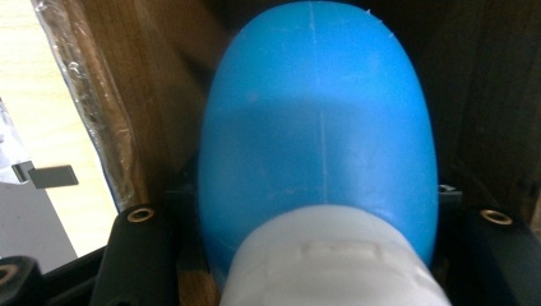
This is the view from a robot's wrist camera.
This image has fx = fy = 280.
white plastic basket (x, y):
no white plastic basket visible
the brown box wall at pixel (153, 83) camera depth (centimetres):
7.9
